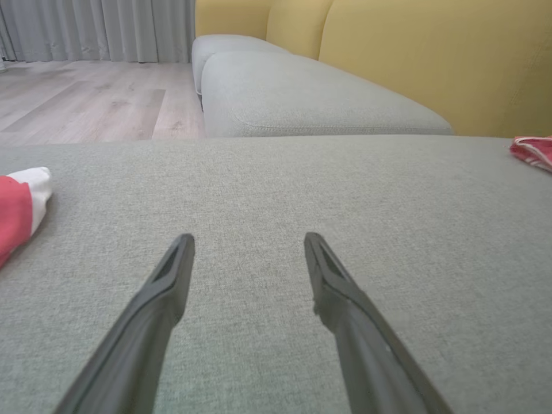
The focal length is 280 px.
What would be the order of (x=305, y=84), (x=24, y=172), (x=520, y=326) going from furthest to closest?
(x=305, y=84) > (x=24, y=172) > (x=520, y=326)

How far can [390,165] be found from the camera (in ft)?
1.087

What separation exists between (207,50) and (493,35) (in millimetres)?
1396

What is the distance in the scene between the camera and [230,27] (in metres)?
2.450

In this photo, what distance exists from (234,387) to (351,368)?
0.081 meters

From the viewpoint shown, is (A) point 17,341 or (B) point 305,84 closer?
(A) point 17,341

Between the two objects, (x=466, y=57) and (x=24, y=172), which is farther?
(x=466, y=57)

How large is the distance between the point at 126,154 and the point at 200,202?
0.474 ft

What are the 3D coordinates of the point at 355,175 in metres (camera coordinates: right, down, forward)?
(0.080, -0.032, 0.299)

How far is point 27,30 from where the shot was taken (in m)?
2.637

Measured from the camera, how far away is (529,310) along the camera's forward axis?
184mm

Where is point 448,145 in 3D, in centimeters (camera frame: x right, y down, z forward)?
(24.8, -8.9, 43.0)

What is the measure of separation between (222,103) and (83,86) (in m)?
1.954

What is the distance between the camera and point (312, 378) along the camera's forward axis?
0.133 meters

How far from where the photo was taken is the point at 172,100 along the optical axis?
186.4 centimetres

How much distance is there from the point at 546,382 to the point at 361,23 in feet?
4.410

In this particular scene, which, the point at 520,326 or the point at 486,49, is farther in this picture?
the point at 486,49

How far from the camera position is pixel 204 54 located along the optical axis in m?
1.606

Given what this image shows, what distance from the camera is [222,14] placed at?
239.1cm

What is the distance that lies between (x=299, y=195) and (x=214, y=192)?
7.6 centimetres

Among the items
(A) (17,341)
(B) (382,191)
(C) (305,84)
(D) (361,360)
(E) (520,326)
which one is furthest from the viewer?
(C) (305,84)

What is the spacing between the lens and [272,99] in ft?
2.169

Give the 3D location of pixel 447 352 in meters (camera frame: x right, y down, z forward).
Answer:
(0.092, 0.078, 0.153)
